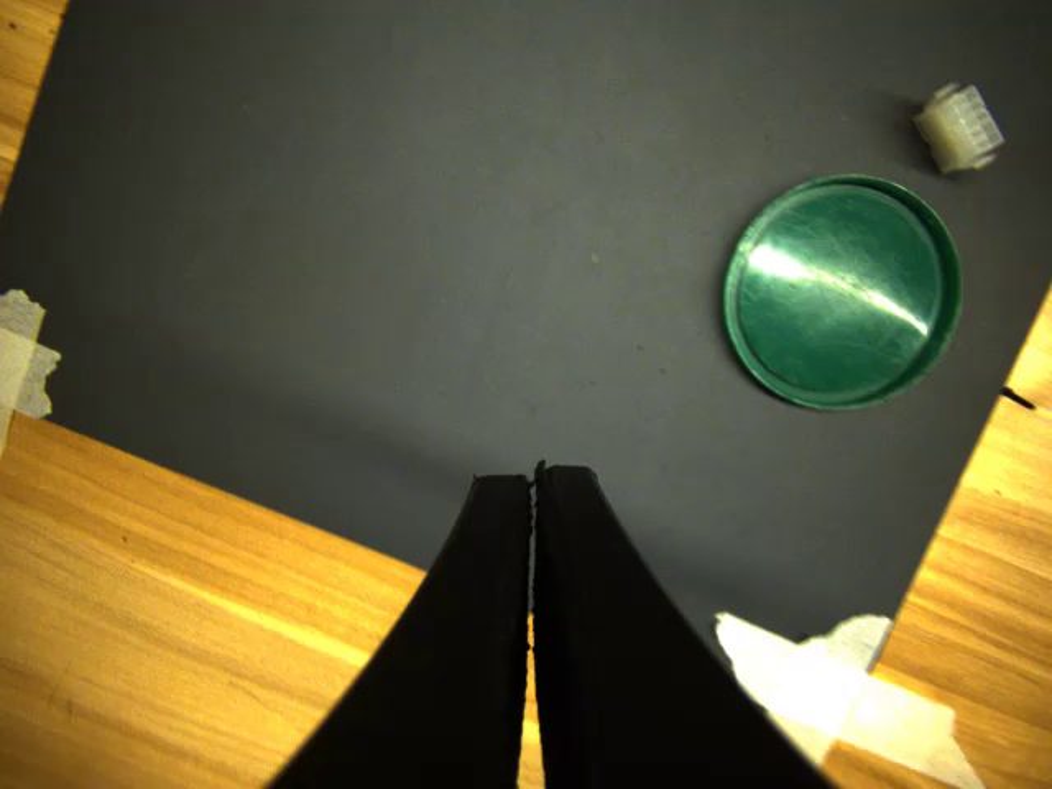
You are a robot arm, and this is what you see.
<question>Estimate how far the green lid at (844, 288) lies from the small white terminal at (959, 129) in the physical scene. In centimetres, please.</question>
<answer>It comes to 6.2 cm.</answer>
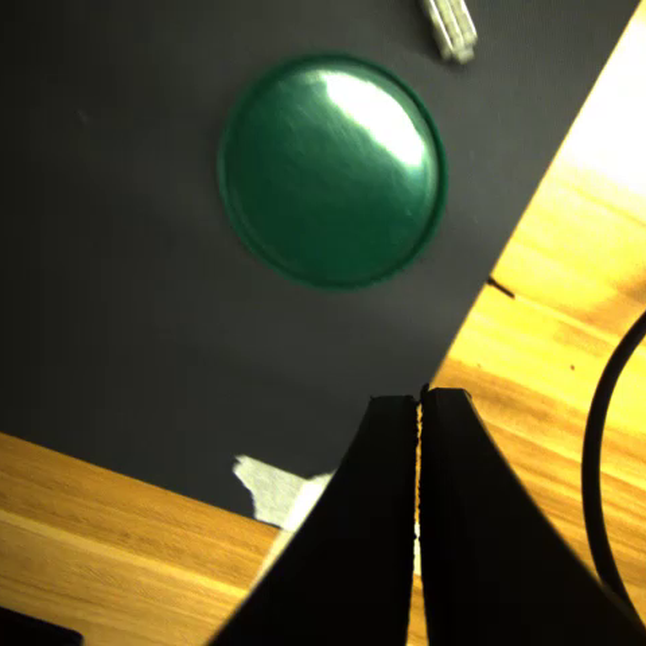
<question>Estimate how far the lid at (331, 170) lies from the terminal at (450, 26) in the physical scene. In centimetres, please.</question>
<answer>It comes to 6.2 cm.</answer>
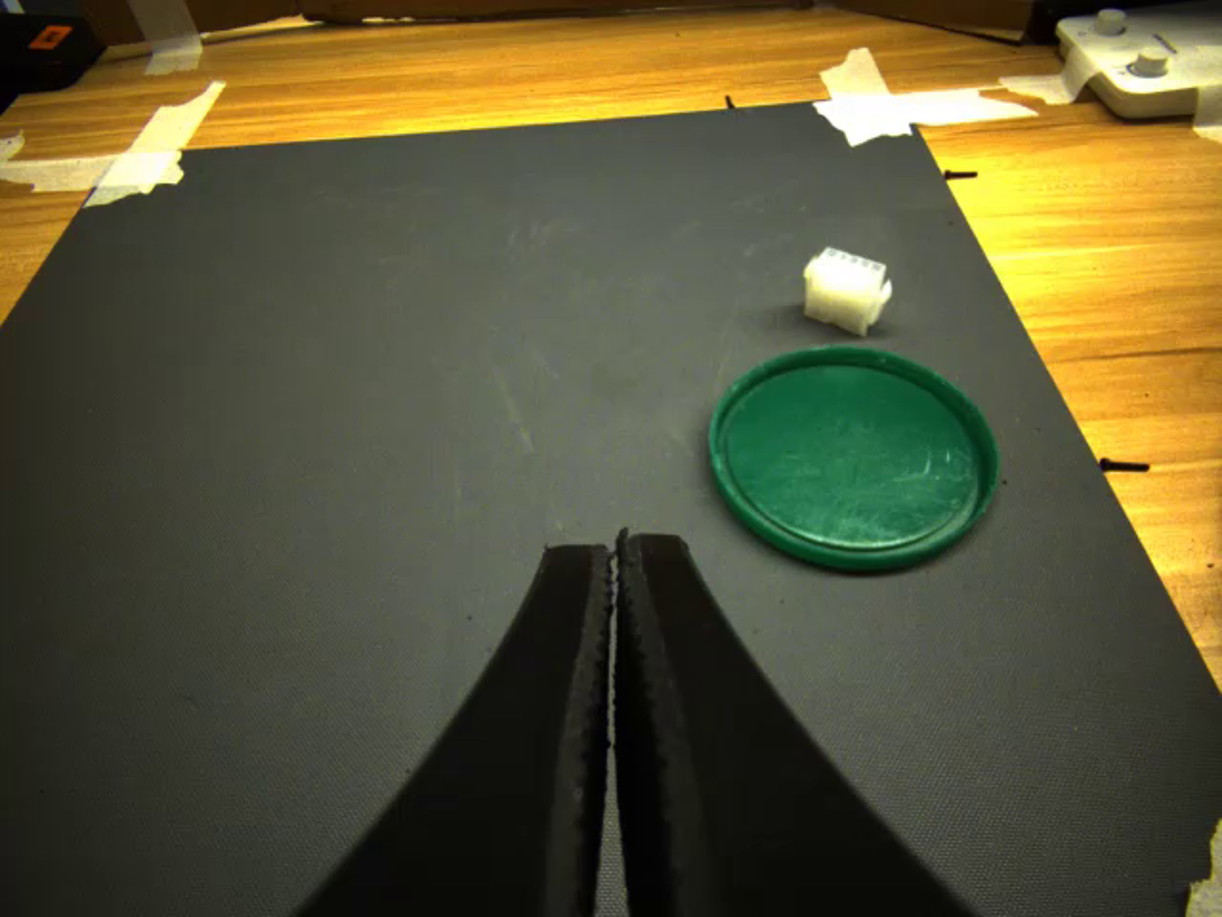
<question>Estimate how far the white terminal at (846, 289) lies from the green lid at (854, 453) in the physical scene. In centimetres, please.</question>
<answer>It comes to 6.3 cm.</answer>
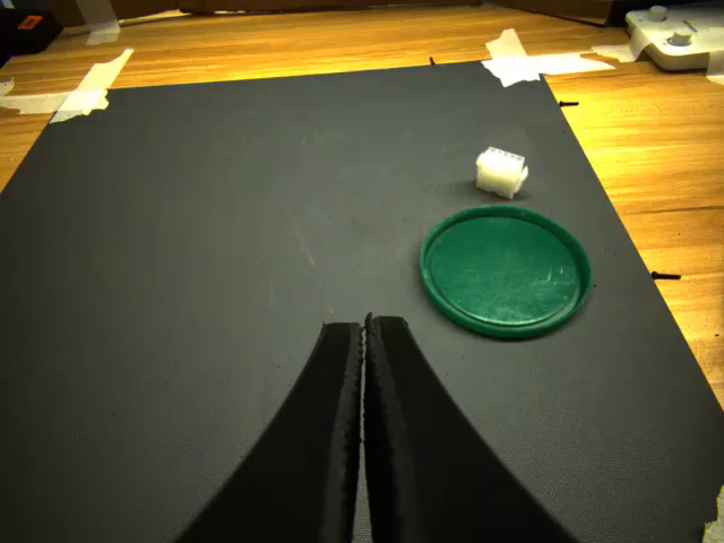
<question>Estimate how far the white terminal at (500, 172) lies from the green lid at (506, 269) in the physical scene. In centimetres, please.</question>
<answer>It comes to 6.3 cm.</answer>
